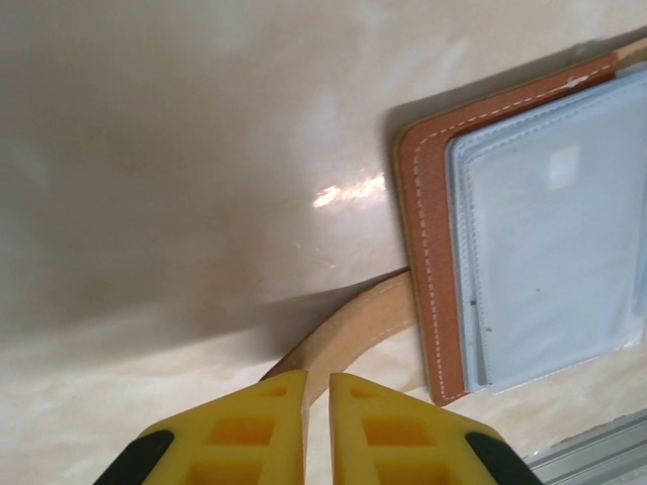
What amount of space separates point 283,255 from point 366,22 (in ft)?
0.175

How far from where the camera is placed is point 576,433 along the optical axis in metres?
0.200

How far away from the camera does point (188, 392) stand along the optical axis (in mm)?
111

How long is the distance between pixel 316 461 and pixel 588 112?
5.43 inches

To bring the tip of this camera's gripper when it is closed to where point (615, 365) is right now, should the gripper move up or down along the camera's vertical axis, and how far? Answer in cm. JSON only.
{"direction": "down", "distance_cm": 1.9}

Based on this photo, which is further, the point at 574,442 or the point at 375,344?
the point at 574,442

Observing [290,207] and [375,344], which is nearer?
[290,207]

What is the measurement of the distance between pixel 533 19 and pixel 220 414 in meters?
0.104

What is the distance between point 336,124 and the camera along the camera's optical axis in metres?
0.086

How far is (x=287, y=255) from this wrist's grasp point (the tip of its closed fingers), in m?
0.033

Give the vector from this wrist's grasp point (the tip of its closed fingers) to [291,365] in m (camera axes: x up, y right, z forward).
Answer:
(0.001, -0.008, 0.017)

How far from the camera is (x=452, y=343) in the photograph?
0.122 meters

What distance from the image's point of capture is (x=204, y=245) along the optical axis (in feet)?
0.297

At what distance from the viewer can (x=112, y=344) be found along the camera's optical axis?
9.6 cm

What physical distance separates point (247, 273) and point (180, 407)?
4.8 cm

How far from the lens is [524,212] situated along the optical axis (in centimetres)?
9.9

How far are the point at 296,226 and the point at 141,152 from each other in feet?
0.122

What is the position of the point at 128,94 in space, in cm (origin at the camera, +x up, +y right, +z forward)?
(2.8, -3.4, 7.2)

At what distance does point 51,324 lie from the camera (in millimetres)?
89

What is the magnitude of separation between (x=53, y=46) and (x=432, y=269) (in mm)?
93

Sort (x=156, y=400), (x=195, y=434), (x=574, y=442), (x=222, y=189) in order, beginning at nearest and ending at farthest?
(x=195, y=434) < (x=222, y=189) < (x=156, y=400) < (x=574, y=442)

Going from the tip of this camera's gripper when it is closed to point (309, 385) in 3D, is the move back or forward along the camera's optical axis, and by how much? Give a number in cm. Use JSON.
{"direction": "forward", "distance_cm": 2.2}

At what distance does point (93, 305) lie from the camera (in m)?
0.090

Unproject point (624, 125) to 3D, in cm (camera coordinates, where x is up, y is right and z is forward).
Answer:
(2.9, 7.4, 9.5)

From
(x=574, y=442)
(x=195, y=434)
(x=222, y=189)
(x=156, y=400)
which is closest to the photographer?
(x=195, y=434)

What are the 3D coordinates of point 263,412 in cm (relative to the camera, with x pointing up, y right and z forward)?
(-3.0, -0.9, 7.0)
